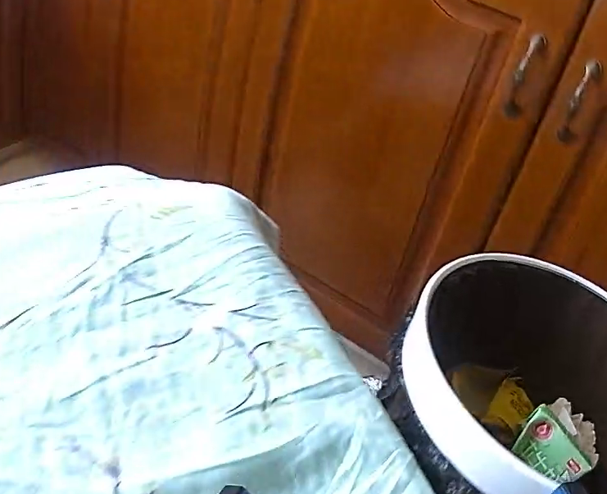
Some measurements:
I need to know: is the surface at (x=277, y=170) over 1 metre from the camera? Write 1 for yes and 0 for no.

0

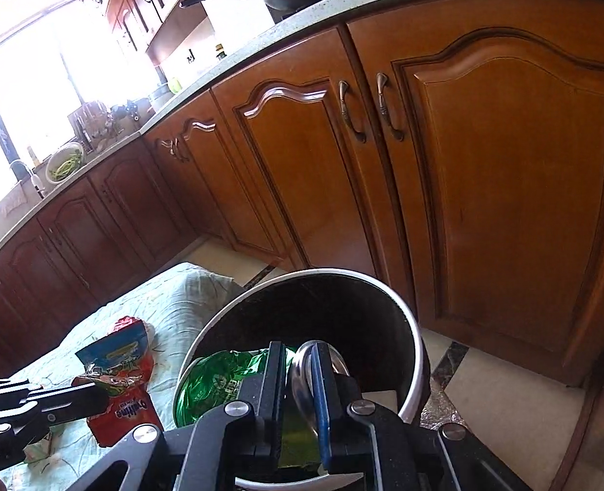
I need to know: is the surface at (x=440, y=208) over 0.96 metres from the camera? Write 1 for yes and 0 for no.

0

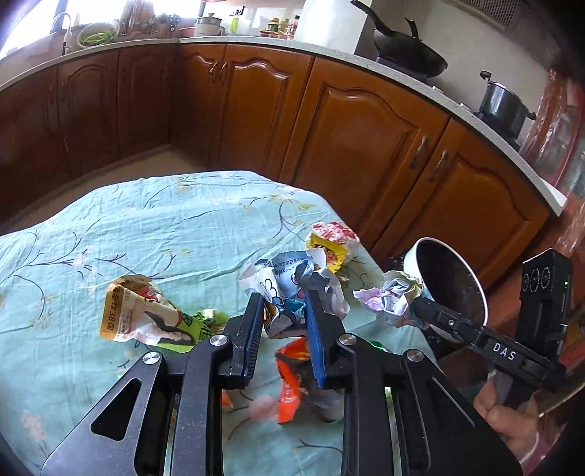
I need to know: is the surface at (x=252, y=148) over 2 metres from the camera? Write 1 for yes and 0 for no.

0

